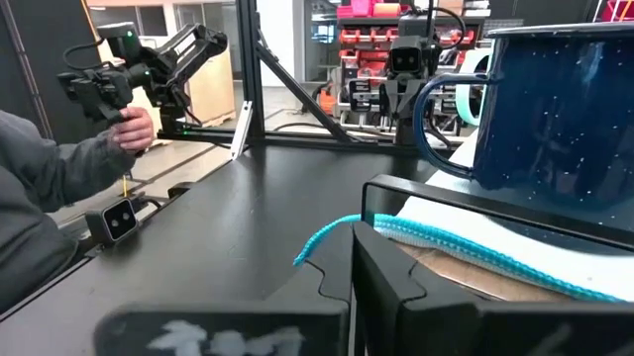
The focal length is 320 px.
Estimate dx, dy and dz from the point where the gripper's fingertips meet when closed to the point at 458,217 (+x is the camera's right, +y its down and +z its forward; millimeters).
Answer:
(57, 0, 44)

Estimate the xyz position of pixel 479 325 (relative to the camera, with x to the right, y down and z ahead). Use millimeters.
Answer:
(18, 16, 35)

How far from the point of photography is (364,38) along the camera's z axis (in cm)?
219.3

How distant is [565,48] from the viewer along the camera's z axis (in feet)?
0.394

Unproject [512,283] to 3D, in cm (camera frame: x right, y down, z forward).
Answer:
(7.3, 3.9, 11.9)

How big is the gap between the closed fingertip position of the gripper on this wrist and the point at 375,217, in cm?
3.9

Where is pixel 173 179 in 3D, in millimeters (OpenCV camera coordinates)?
(-1196, 2, 2656)

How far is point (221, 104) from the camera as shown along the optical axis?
370.2 centimetres

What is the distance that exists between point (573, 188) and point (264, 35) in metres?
0.688

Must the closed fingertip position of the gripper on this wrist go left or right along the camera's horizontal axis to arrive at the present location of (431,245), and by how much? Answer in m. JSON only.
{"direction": "right", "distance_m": 0.037}

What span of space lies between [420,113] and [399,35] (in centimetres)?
42.8

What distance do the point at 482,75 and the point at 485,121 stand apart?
0.91 inches

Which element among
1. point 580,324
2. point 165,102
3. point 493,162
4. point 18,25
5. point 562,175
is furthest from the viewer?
point 18,25

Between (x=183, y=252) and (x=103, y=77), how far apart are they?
357 millimetres

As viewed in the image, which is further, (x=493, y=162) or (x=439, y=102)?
(x=439, y=102)

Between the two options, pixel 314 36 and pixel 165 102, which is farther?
pixel 314 36

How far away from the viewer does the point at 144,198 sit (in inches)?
18.11

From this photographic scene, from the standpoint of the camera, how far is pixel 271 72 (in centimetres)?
72.4

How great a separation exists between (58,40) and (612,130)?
8.627 feet

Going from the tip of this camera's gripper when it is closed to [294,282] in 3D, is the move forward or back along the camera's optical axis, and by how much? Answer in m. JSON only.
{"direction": "back", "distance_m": 0.044}

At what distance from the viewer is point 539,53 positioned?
5.08 inches

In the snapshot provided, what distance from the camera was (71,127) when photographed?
2095mm

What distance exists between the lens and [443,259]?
0.434ft

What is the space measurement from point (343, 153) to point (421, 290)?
66.0cm

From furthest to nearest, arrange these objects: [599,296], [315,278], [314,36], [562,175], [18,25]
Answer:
[314,36] > [18,25] > [562,175] > [599,296] > [315,278]

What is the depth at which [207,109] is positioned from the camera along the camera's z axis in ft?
11.680

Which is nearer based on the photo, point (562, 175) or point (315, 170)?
point (562, 175)
